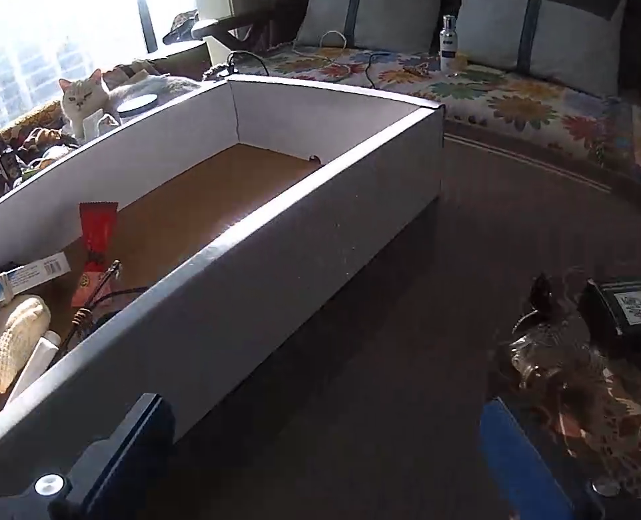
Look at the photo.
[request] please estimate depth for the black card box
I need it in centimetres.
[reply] About 23.1 centimetres.
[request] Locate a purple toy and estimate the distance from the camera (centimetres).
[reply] No purple toy in view.
